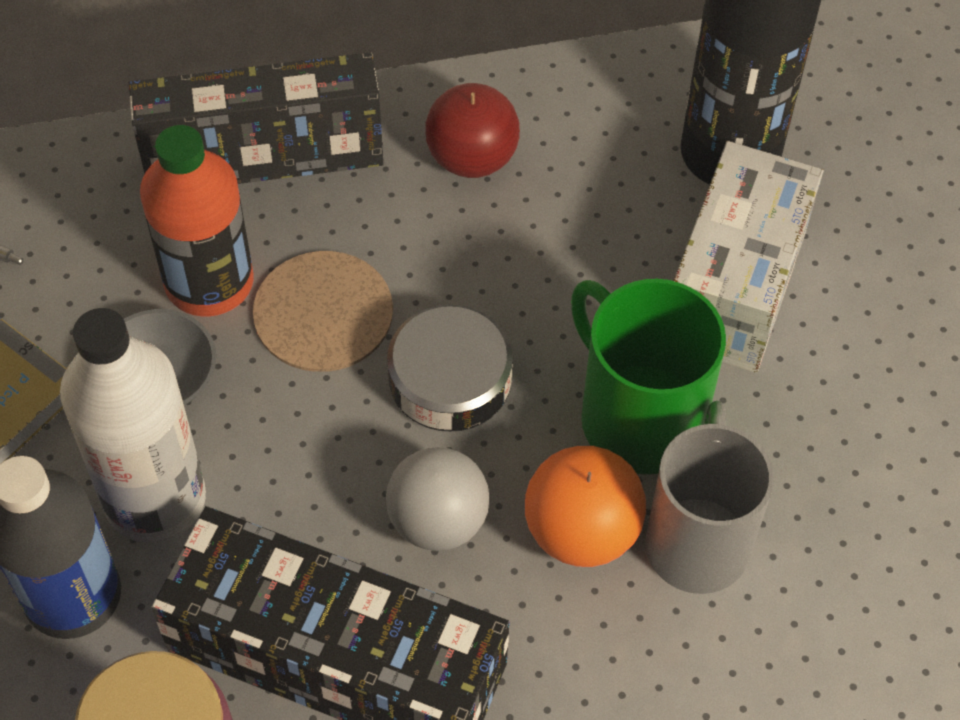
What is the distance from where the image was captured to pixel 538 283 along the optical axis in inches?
50.57

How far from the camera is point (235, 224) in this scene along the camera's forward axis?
1203mm

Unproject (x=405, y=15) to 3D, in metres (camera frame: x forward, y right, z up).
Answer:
(1.875, -0.078, 0.360)

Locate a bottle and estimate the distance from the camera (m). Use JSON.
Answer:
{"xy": [196, 225], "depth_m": 1.174}

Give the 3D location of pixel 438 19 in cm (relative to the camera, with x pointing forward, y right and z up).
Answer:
(189.1, -4.4, 35.9)

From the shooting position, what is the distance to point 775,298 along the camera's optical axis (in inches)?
46.69

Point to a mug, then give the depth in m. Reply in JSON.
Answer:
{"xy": [709, 489], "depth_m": 1.179}

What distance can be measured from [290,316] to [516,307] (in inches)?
6.29

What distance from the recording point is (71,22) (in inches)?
70.17

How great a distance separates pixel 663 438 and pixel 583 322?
4.15 inches

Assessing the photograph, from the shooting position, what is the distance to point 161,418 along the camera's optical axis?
106.1 centimetres

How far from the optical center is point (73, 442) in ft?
3.988

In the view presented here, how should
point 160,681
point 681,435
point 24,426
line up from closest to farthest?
point 160,681, point 681,435, point 24,426

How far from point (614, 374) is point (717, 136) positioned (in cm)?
24.9

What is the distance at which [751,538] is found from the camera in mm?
1115

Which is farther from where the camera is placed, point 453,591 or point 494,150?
point 494,150

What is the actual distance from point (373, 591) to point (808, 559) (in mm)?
295

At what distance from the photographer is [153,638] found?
114.4 cm

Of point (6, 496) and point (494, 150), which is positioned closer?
point (6, 496)
